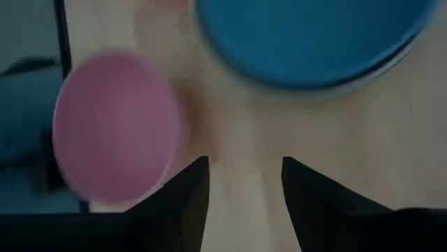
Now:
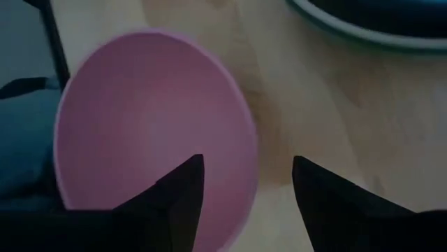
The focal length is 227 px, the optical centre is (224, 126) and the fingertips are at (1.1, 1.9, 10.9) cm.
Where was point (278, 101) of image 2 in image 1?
[215, 105]
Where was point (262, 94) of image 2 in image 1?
[205, 99]
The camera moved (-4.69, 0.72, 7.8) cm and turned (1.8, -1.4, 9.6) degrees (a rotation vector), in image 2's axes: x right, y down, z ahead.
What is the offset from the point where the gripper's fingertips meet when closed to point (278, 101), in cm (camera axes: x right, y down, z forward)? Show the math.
Match in image 1: (215, 105)
Lens distortion: small
Corrected for the turn = (215, 105) rotated by (-1.8, 1.4, -9.6) degrees = (218, 113)
Parallax in x = 218 - 278 = -60 px
Pixels from centre = 218 - 224 = -6 px
Depth = (focal length · move right - pixels from centre · move ahead) / parallax = (227 · (-4.69) - (-6) · 7.8) / (-60) = (-1064.63 - (-46.8)) / (-60) = -1017.83 / (-60) = 17.0 cm
Right of the camera = (x - centre x) · depth / focal length = (278 - 224) · 17.0 / 227 = 4.0 cm
Down from the camera = (y - centre y) · depth / focal length = (101 - 126) · 17.0 / 227 = -1.9 cm
Offset = (right, down, depth) - fingertips = (4.0, -1.9, 17.0) - (1.1, 1.9, 10.9) = (2.9, -3.8, 6.1) cm
Between the fingers? no
